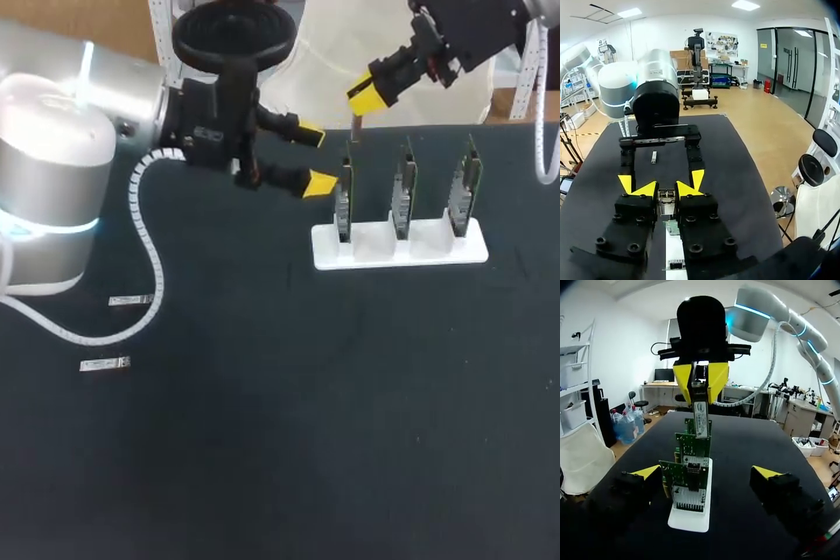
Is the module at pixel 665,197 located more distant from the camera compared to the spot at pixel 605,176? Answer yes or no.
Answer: No
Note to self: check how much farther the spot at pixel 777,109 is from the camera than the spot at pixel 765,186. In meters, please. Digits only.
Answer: 2.291
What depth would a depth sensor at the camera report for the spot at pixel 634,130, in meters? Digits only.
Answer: 0.566
